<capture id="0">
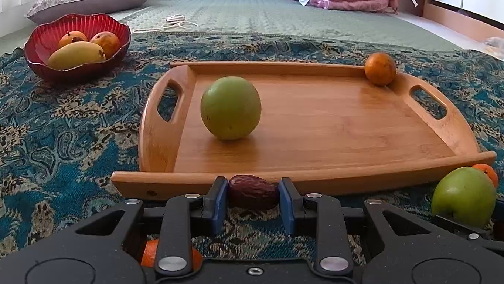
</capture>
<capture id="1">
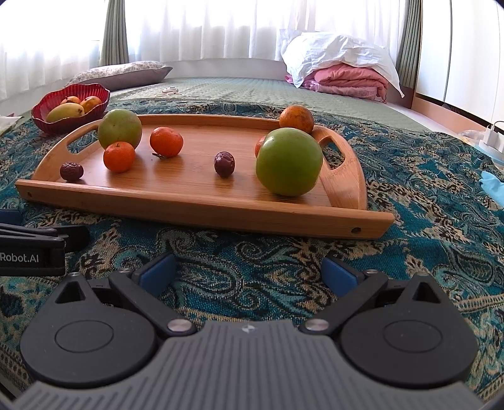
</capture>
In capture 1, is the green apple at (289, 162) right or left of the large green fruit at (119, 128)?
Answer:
Right.
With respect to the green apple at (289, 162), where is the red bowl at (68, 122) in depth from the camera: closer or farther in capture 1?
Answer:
Farther.
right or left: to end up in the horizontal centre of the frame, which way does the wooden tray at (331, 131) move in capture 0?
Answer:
Left.
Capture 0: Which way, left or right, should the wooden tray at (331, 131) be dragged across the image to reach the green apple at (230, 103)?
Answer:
Left.
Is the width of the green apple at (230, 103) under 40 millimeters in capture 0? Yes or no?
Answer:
No.
